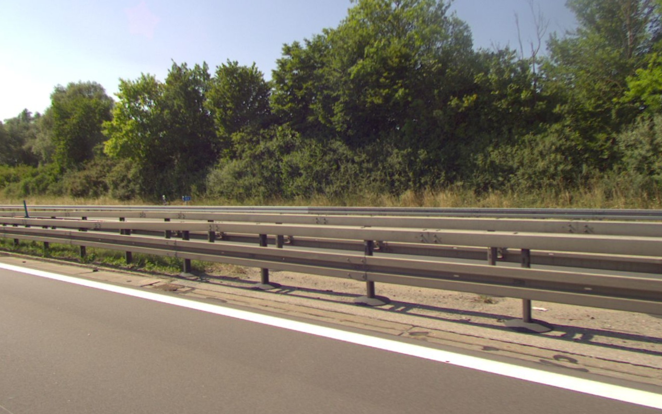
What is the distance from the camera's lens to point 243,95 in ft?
117

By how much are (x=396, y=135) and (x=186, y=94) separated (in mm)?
18529

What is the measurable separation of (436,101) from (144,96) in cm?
2579

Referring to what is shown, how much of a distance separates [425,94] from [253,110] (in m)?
13.6

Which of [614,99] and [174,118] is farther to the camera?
[174,118]

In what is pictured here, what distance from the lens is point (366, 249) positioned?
8.52m

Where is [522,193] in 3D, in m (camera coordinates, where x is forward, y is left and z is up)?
(23.55, -8.34, 0.60)

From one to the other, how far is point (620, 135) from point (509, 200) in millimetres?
5067

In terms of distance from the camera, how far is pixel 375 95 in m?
28.7

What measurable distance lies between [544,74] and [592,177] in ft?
21.9

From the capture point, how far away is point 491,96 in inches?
1025

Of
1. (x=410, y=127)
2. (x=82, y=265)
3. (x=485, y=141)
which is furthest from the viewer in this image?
(x=410, y=127)

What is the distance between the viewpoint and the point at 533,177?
23226mm

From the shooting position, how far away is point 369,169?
92.3 ft

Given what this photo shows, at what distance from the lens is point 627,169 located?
71.5ft

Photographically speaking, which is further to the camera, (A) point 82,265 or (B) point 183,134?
(B) point 183,134

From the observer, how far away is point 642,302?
4.92 meters

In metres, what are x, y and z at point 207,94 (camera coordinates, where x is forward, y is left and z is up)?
(39.41, 9.55, 8.41)

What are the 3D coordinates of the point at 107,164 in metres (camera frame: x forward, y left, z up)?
(50.18, 22.24, 4.13)

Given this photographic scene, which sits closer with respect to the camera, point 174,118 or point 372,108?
point 372,108

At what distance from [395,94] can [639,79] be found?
10540 millimetres

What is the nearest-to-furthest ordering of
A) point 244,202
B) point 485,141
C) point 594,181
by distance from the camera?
point 594,181 < point 485,141 < point 244,202

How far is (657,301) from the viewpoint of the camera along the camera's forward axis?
489 cm
